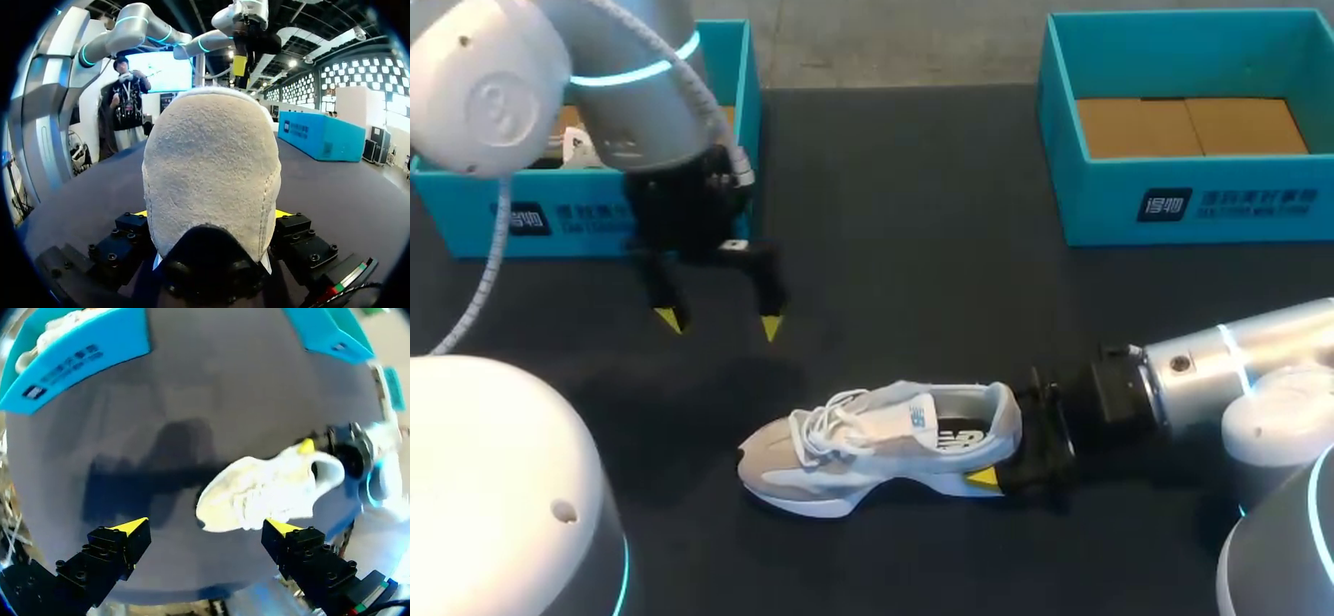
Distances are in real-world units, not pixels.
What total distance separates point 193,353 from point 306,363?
301 millimetres

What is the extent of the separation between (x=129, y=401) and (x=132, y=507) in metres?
0.202

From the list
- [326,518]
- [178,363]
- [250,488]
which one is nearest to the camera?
[250,488]

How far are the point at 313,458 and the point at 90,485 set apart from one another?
0.428 meters

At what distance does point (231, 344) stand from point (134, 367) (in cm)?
20.5

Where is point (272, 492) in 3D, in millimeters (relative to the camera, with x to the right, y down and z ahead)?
(100, 45, 215)

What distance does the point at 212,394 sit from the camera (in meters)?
0.270

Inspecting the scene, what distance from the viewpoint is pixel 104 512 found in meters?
0.265

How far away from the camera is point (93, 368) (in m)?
0.203

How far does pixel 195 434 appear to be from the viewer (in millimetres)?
275

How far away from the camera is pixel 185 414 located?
0.268m

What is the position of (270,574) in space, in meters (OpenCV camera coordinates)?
(0.200, 0.345, 0.357)

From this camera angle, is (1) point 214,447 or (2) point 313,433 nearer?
(1) point 214,447

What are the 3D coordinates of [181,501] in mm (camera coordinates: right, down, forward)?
(-43, 74, 287)

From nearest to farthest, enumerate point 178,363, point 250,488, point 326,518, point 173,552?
1. point 250,488
2. point 178,363
3. point 173,552
4. point 326,518

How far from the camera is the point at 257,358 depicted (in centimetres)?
27.3

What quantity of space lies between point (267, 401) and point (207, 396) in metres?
0.125

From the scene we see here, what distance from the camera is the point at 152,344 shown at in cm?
23.6

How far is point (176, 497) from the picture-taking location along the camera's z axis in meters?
0.284

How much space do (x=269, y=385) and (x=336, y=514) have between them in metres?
0.472

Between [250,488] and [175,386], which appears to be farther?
[175,386]

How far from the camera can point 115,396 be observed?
0.792 ft
